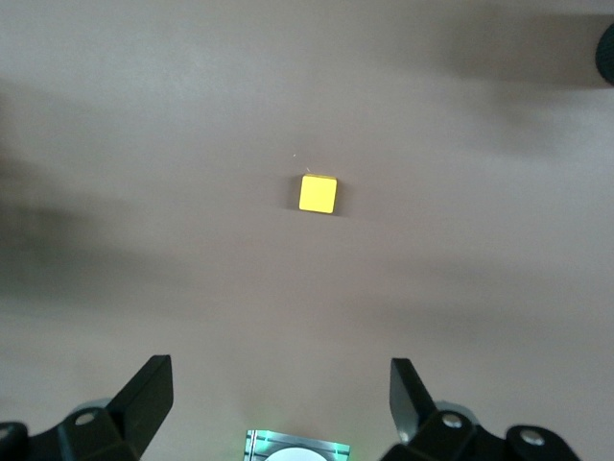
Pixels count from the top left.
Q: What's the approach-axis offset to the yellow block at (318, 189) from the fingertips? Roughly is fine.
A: 0.39 m
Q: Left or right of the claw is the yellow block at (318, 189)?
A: right
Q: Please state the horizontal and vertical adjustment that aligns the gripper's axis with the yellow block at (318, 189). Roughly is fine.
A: right by 0.03 m; up by 0.08 m
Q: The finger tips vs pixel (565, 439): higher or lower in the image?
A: higher
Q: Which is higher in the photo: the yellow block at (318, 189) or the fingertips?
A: the yellow block at (318, 189)
